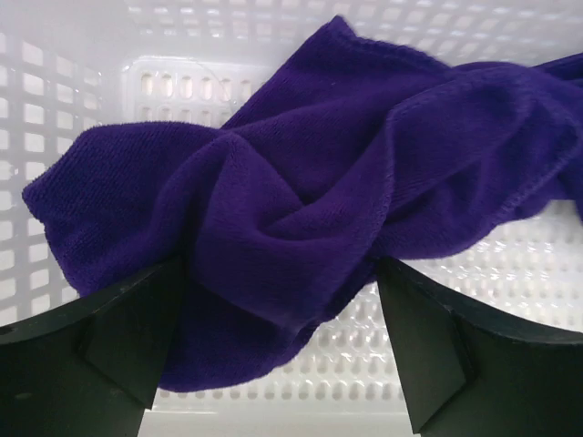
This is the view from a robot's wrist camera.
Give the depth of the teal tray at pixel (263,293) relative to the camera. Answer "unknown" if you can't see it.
unknown
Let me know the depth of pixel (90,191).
4.7 inches
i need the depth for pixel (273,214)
4.8 inches
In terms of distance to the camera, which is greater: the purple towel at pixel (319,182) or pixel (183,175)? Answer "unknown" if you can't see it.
the purple towel at pixel (319,182)
